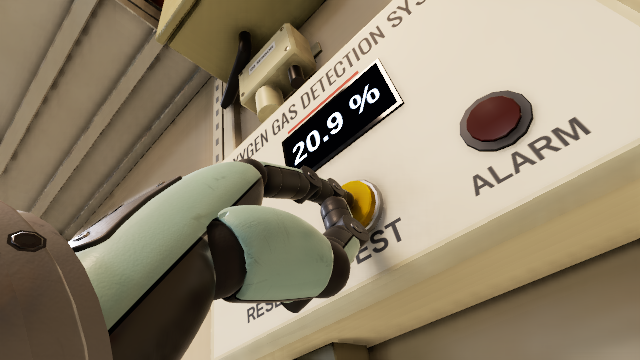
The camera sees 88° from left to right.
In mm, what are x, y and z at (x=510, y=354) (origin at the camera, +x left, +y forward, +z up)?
(-117, 202, -107)

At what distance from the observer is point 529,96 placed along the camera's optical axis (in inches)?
5.93

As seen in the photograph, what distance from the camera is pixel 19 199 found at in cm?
96.9

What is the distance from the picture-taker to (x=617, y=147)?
0.122 metres

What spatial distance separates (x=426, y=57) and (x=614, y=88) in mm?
97

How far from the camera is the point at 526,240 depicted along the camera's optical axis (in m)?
0.147

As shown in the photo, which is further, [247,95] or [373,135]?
[247,95]

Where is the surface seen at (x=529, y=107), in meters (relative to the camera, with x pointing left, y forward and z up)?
(-0.093, 0.147, 0.032)

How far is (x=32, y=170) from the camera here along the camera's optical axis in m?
0.898

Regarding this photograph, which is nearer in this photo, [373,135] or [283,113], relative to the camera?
[373,135]

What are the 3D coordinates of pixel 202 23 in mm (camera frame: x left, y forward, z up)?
(184, 518, 245)

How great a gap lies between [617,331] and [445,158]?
131 millimetres

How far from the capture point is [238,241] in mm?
79

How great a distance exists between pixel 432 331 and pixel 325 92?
195 millimetres

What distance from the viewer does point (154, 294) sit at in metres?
0.057

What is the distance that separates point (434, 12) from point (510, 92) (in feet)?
0.290

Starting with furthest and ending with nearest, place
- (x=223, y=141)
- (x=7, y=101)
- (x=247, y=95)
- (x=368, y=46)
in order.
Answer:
1. (x=7, y=101)
2. (x=223, y=141)
3. (x=247, y=95)
4. (x=368, y=46)

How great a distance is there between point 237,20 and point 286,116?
0.326m

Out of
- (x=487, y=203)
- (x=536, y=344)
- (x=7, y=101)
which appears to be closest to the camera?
(x=487, y=203)

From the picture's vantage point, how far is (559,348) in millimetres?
188

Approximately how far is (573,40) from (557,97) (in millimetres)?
29

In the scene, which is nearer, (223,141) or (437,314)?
(437,314)

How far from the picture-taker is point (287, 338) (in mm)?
202
